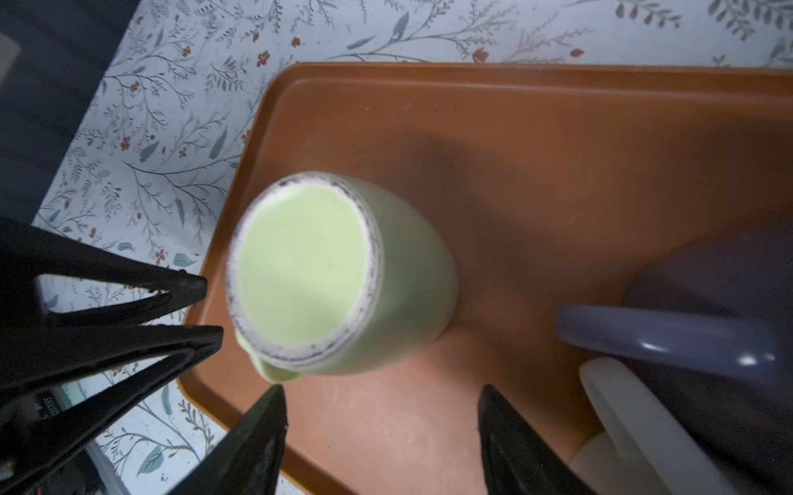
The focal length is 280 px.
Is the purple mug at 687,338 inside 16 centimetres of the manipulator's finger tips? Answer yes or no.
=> yes
